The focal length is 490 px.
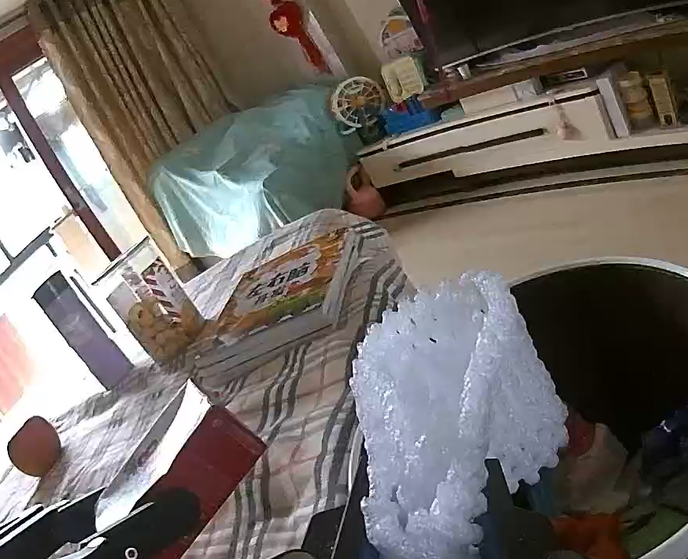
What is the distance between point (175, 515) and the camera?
6.49 inches

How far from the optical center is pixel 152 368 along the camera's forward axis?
0.64m

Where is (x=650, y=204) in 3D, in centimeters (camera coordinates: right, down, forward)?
(88.1, -25.0, 121.1)

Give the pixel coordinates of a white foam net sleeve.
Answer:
[454,428]

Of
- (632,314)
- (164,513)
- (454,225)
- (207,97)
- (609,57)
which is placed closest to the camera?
(164,513)

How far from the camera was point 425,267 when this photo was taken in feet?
5.32

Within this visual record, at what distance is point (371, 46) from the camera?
7.195ft

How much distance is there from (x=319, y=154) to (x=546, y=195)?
101.1 centimetres

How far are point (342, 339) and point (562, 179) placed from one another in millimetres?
1493

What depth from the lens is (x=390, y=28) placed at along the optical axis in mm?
2023

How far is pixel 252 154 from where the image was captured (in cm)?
221.0

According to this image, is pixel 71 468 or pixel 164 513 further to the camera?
pixel 71 468

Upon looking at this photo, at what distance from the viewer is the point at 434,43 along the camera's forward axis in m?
1.74

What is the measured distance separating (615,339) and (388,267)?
1.047ft

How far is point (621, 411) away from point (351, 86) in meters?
2.11

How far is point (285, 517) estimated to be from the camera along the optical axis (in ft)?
0.85

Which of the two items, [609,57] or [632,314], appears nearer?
[632,314]

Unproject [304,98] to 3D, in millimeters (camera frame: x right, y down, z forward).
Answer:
(-213, -874, 2238)
